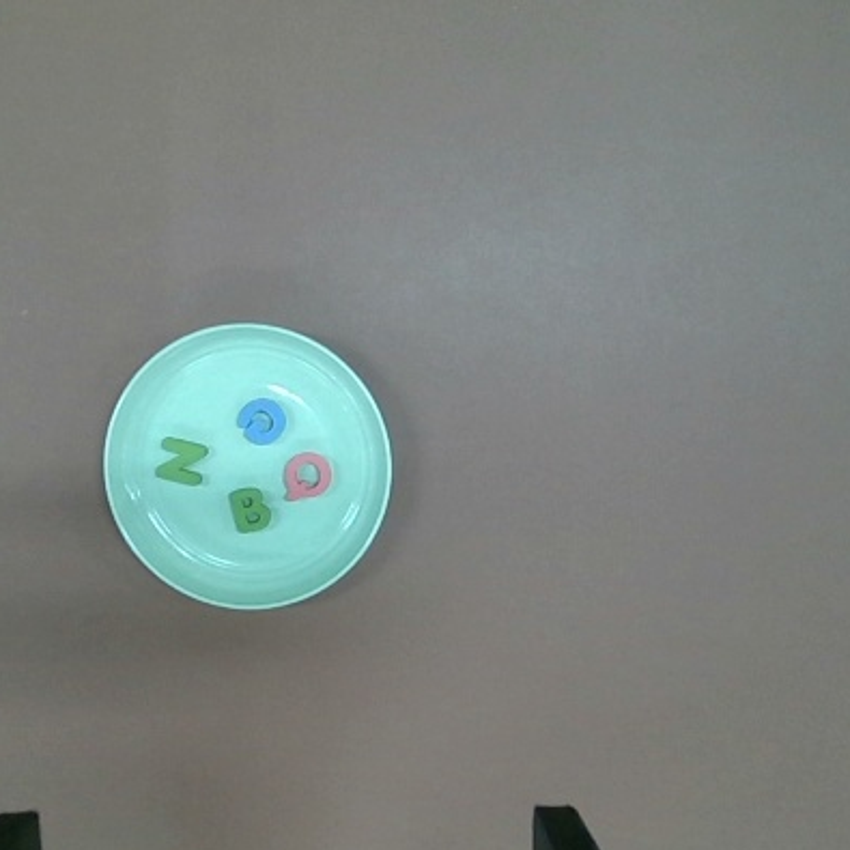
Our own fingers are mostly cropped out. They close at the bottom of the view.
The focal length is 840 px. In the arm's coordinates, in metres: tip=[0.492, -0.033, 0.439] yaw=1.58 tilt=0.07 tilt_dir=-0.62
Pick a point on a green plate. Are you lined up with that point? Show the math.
Green plate: pixel (248, 442)
Where the gripper would land: (347, 497)
Error right in the image ≈ -0.070 m
Error up in the image ≈ 0.040 m
Image right, in the arm's axes = (cos(yaw), sin(yaw)) = (cos(1.58), sin(1.58)) = (-0.009, 1.000)
Image up, in the arm's axes = (-sin(yaw), cos(yaw)) = (-1.000, -0.009)
Move = error right · image right + error up · image up = -0.070 · (-0.009, 1.000) + 0.040 · (-1.000, -0.009) = (-0.039, -0.070) m
Goal = tip + move = (0.492, -0.033) + (-0.039, -0.070) = (0.453, -0.103) m
Distance to move = √((-0.039)² + (-0.070)²) = 0.080 m
Lined up (within 0.02 m)? 0.080 ≥ 0.02, so no
